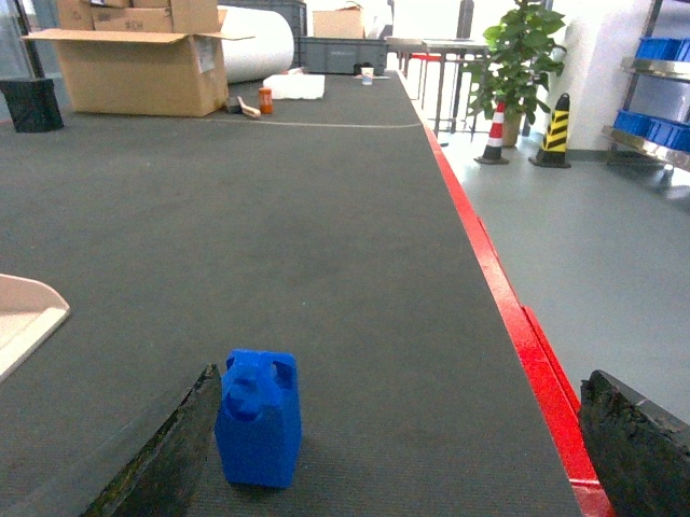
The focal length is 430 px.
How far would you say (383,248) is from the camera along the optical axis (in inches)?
25.11

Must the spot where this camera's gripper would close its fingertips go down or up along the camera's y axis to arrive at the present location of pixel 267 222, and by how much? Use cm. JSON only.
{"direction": "up", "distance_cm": 9.8}

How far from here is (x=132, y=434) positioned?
0.249 ft

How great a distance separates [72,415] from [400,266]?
395 mm

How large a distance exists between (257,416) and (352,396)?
12.8 centimetres

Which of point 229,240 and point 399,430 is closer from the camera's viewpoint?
point 399,430

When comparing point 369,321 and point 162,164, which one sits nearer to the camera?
point 369,321

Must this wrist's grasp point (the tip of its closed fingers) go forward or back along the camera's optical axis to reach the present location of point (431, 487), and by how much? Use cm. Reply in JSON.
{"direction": "forward", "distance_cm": 19.5}

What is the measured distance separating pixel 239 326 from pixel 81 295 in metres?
0.205

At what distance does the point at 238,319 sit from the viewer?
468 millimetres

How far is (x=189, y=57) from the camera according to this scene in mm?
1370

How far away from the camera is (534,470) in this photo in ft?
1.016

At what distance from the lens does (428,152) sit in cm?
111.6

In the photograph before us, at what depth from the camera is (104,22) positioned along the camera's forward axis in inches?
54.65

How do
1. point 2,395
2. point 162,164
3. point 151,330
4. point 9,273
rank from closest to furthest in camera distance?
point 2,395
point 151,330
point 9,273
point 162,164

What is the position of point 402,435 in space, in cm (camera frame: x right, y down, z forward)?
(3.9, 13.1, 33.4)

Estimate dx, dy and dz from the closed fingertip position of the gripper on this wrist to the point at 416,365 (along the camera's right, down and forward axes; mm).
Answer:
(51, 70, 306)

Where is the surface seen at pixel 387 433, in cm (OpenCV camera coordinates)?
(2.7, 13.0, 33.6)

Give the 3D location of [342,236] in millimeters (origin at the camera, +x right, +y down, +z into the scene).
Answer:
(-16, -48, 670)

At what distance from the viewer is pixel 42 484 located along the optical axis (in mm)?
293

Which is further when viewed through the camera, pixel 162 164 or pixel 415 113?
pixel 415 113

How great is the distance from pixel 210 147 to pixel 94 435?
925mm

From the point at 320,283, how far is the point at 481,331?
7.88 inches

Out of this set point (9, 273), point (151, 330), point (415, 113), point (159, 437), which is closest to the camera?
point (159, 437)

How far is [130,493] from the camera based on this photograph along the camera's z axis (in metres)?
0.068

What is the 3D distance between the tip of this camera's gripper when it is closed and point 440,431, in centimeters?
26.6

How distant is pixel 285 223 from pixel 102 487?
0.658 meters
